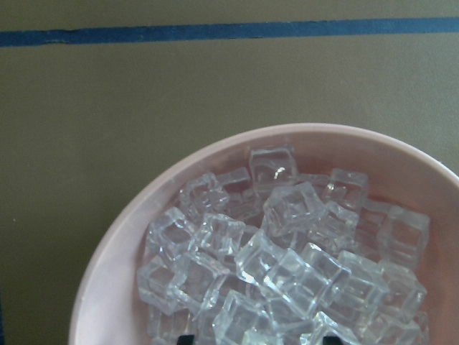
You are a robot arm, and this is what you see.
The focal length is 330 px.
How wide does the hand have to open to take the ice at (404,233)? Use inches.
Answer:
1.0
depth from camera for the ice at (404,233)
Use inches.
Answer:
7.1
